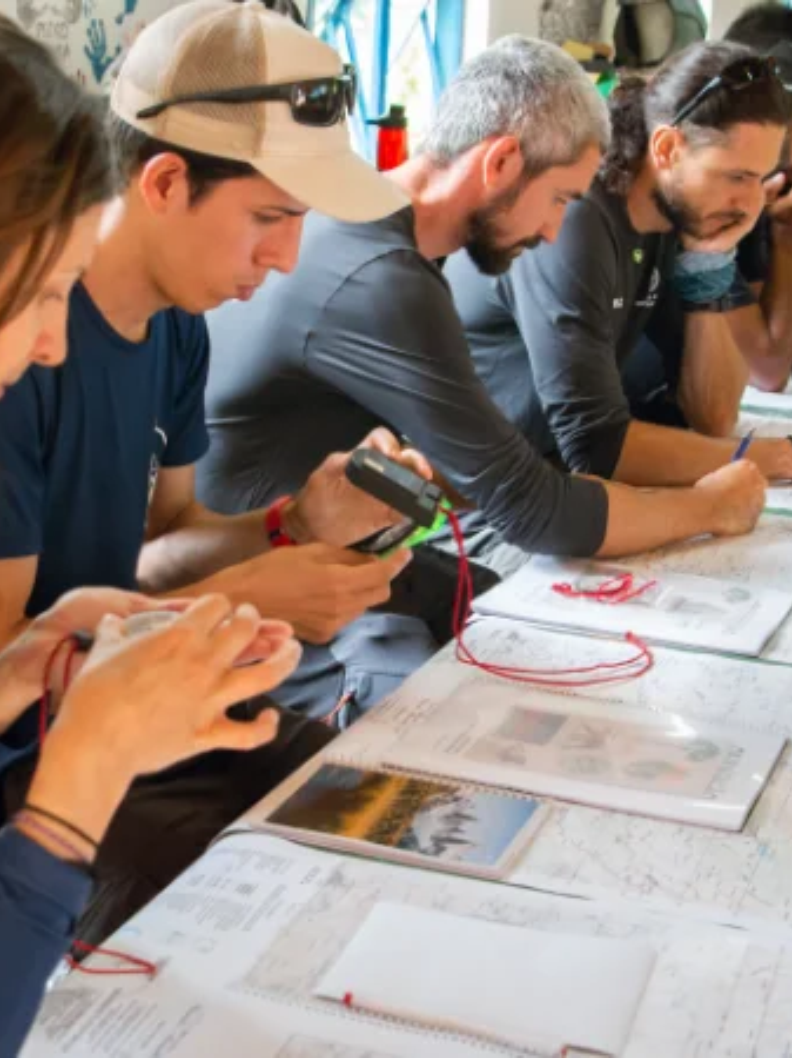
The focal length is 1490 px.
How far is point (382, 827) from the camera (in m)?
1.189
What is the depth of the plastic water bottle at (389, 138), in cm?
453.1
